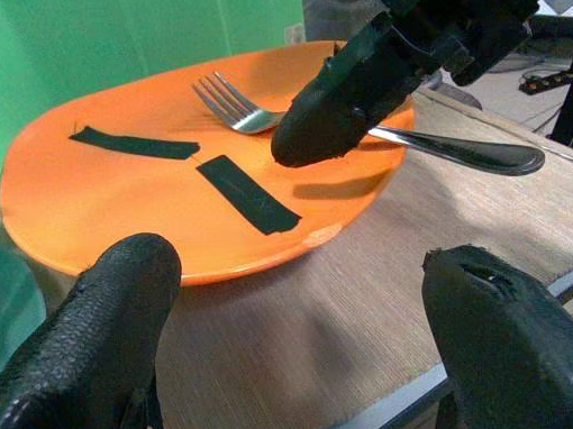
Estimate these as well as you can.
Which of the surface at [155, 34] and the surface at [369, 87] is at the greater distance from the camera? the surface at [155, 34]
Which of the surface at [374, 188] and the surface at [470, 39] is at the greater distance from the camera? the surface at [374, 188]
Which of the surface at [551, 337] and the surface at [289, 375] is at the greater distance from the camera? the surface at [289, 375]
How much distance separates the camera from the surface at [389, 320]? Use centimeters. 21.6cm
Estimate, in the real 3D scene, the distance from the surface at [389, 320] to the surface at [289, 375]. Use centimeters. 5.3cm
